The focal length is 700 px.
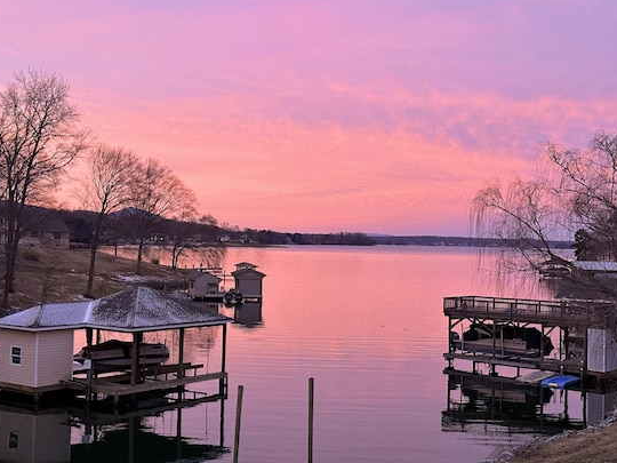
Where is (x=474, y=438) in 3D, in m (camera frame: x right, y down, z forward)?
(6.18, 7.69, 25.98)

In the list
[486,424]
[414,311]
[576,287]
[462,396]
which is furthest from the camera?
[414,311]

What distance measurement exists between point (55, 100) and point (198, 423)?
1446 inches

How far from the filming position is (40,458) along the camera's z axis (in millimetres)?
21504

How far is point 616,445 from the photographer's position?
1920cm

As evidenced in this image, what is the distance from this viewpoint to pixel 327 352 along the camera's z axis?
43.5 m

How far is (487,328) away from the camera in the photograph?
44.3 m

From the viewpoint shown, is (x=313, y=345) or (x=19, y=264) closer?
(x=313, y=345)

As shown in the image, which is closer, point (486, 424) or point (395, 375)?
point (486, 424)

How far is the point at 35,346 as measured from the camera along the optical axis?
27.7 m

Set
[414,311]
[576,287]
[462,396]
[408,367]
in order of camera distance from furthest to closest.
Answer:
[414,311]
[408,367]
[462,396]
[576,287]

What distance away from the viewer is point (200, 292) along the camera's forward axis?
7915 cm

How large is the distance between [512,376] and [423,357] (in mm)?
6367

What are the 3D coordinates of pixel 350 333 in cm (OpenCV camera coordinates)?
(317, 774, 5308)

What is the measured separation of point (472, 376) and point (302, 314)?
27.8 meters

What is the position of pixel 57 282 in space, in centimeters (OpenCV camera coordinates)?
(-2391, 491, 6606)

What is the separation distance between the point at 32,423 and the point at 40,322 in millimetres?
4233

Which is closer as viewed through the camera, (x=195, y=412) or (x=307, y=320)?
(x=195, y=412)

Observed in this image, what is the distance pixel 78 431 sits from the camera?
25.0 meters

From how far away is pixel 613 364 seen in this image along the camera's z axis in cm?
3576

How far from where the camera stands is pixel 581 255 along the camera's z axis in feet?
61.8

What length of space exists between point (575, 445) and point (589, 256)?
6948 millimetres

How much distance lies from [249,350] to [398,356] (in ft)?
30.7
